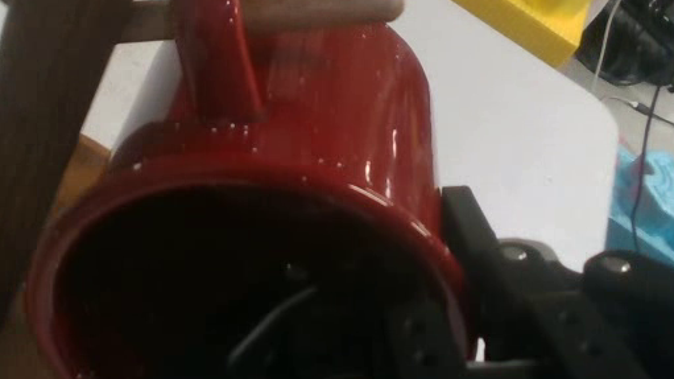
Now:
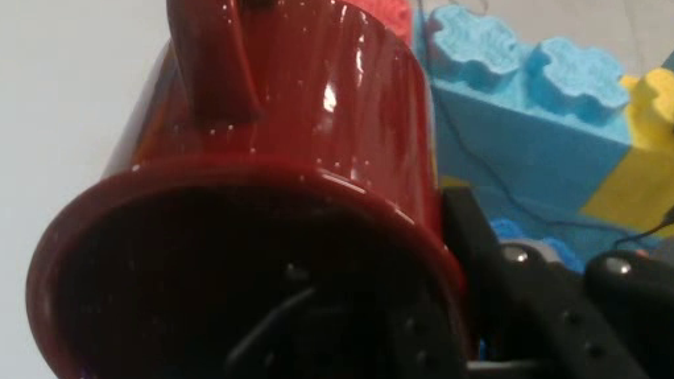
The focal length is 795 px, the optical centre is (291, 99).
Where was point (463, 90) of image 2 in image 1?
[662, 247]
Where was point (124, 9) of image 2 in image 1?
[432, 33]
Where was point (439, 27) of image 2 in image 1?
[650, 171]
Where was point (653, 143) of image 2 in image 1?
out of view
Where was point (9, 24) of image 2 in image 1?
hidden
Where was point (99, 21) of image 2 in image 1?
[409, 36]
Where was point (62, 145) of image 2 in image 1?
hidden
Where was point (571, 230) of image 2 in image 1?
out of view
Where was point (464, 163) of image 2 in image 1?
hidden
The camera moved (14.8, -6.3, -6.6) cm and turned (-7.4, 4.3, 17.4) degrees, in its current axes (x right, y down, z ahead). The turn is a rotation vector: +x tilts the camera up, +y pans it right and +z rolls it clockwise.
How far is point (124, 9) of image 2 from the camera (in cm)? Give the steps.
Same point in image 1: (432, 33)
Lens distortion: small
Without the rotation = (432, 33) rotated by (7.4, -4.3, -17.4) degrees = (332, -100)
Shift in x = 332 - 124 = 208 px
Pixels from centre = 332 - 291 = 41 px
Depth = (focal length * move right - pixels from centre * move ahead) / shift = (795 * 14.8 - 41 * (-6.6)) / 208 = (11766 - (-270.6)) / 208 = 12036.6 / 208 = 57.9 cm
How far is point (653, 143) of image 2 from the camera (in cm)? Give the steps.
Same point in image 1: out of view, so can't triangulate
Depth ≈ 107.9 cm
